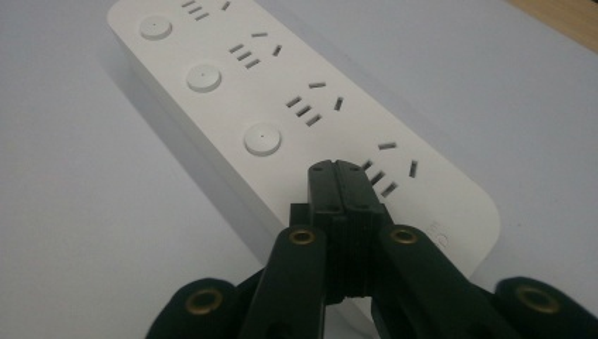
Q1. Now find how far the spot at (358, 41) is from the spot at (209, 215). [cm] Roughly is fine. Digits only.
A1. 14

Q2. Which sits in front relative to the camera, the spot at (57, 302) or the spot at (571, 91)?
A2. spot at (57, 302)

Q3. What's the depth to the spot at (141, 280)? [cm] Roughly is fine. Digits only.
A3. 13

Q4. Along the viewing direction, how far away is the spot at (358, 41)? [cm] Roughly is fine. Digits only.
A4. 20

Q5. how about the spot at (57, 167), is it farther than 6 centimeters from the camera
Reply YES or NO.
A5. YES

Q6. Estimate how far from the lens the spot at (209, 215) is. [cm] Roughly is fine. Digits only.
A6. 14

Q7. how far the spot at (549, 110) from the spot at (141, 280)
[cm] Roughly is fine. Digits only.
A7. 23

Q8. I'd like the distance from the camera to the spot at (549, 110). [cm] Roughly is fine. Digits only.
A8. 18

